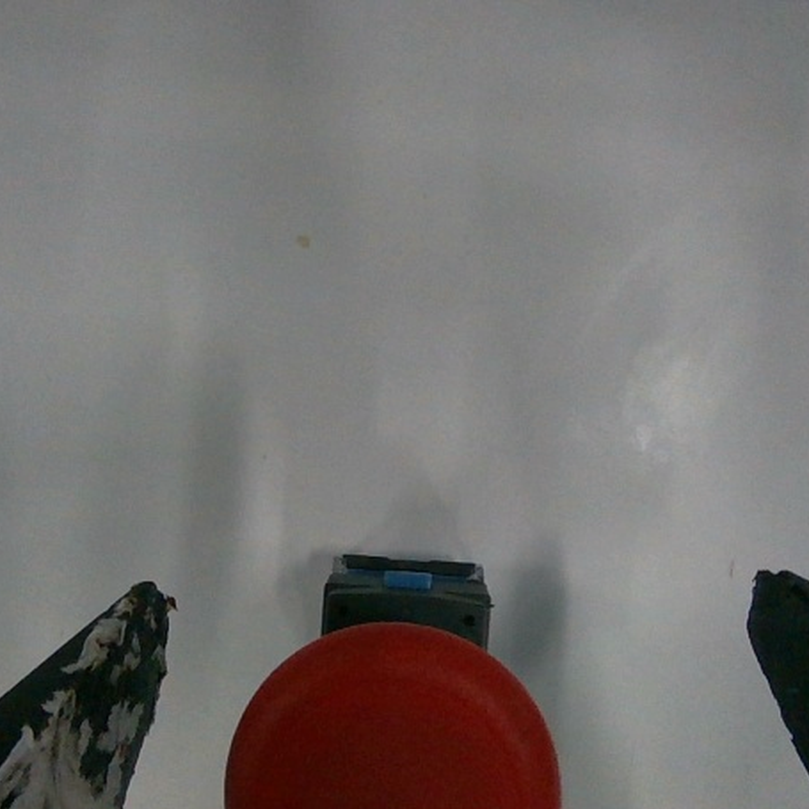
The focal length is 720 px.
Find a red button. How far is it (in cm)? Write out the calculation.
Pixel: (392, 749)
Endpoints: (233, 738), (550, 738)
Size in the image = 550 - 233 = 317 px
True size ≈ 3.6 cm
Depth = focal length * true size / size in the image = 720 * 3.6 / 317 = 8.2 cm
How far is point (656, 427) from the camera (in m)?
0.152
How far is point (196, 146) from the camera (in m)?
0.154
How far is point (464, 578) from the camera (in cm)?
13.2
